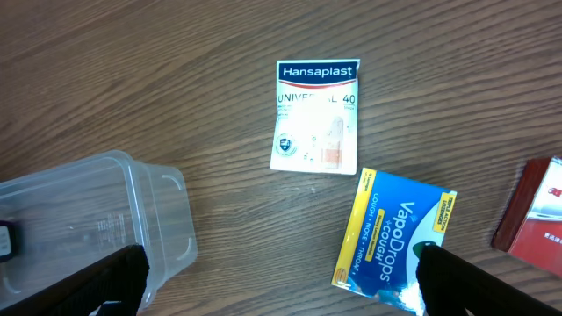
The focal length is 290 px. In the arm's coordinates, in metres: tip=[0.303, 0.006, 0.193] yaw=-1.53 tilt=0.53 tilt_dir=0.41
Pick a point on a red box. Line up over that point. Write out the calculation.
Red box: at (536, 220)
Where the gripper would land: (319, 203)
Offset right in the image ≈ 0.174 m
Offset up in the image ≈ -0.005 m
Image right, in the arm's axes = (cos(yaw), sin(yaw)) = (cos(-1.53), sin(-1.53)) = (0.041, -0.999)
Image up, in the arm's axes = (-sin(yaw), cos(yaw)) = (0.999, 0.041)
Move = offset right × image right + offset up × image up = 0.174 × (0.041, -0.999) + (-0.005) × (0.999, 0.041) = (0.002, -0.174) m
Target = tip + move = (0.303, 0.006) + (0.002, -0.174) = (0.305, -0.168) m
Distance to move = √(0.002² + (-0.174)²) = 0.174 m
Lined up before moving (within 0.02 m)? 0.174 ≥ 0.02, so no
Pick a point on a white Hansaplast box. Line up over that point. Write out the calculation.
White Hansaplast box: at (316, 115)
Where the gripper would land: (319, 203)
Offset right in the image ≈ 0.000 m
Offset up in the image ≈ 0.083 m
Image right, in the arm's axes = (cos(yaw), sin(yaw)) = (cos(-1.53), sin(-1.53)) = (0.041, -0.999)
Image up, in the arm's axes = (-sin(yaw), cos(yaw)) = (0.999, 0.041)
Move = offset right × image right + offset up × image up = 0.000 × (0.041, -0.999) + 0.083 × (0.999, 0.041) = (0.083, 0.003) m
Target = tip + move = (0.303, 0.006) + (0.083, 0.003) = (0.386, 0.009) m
Distance to move = √(0.083² + 0.003²) = 0.083 m
Lined up before moving (within 0.02 m)? 0.083 ≥ 0.02, so no
